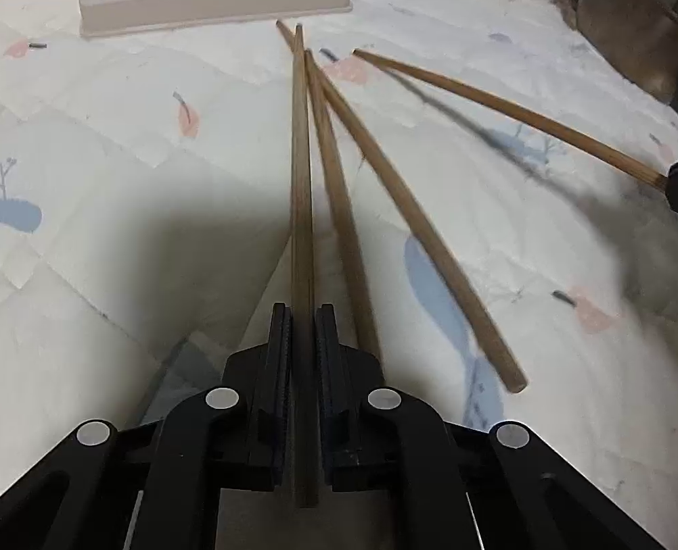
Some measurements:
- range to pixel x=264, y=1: 218 mm
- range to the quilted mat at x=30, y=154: 142 mm
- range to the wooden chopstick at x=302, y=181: 163 mm
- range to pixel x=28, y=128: 149 mm
